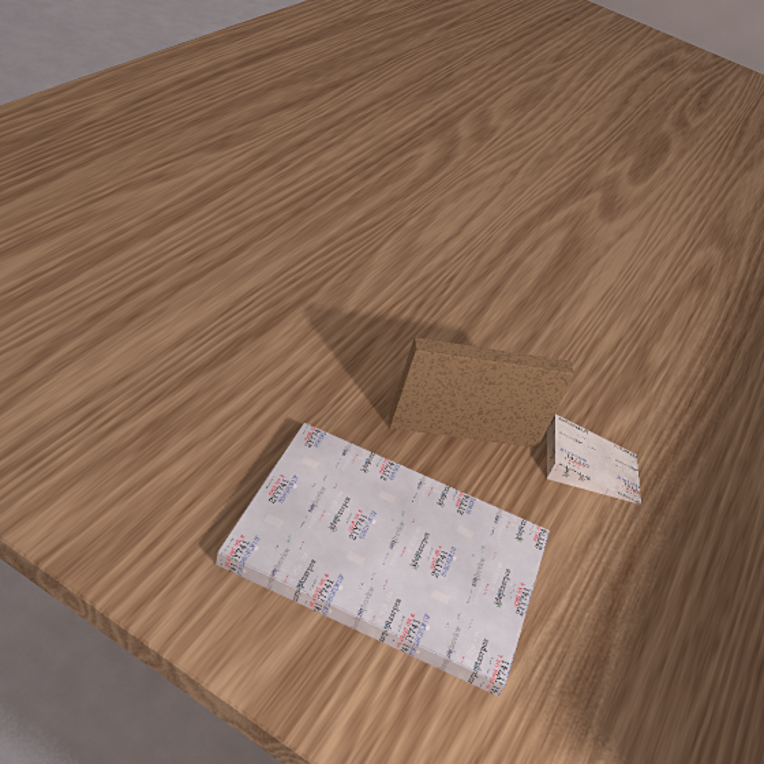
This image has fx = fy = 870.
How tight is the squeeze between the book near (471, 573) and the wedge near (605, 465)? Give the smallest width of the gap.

approximately 7.8 cm

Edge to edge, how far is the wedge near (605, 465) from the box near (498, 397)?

approximately 1.0 cm

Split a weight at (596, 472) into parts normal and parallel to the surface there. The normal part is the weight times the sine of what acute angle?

approximately 76 degrees

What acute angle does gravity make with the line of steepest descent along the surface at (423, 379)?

approximately 0 degrees

